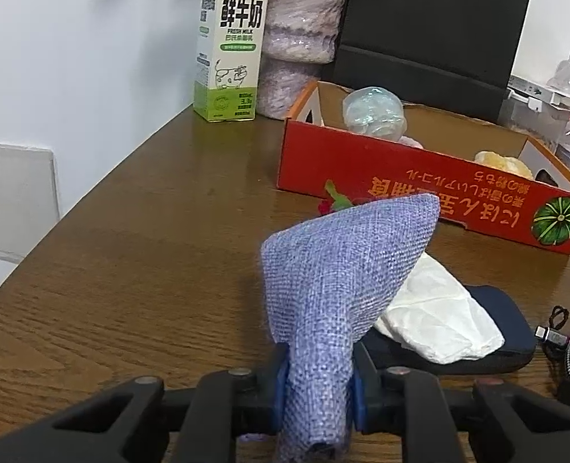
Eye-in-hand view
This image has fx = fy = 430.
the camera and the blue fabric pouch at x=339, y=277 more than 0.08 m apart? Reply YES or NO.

YES.

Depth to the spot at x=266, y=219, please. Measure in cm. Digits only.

36

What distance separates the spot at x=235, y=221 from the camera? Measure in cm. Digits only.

35

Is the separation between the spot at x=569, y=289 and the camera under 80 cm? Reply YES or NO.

YES.

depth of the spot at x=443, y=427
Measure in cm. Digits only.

7

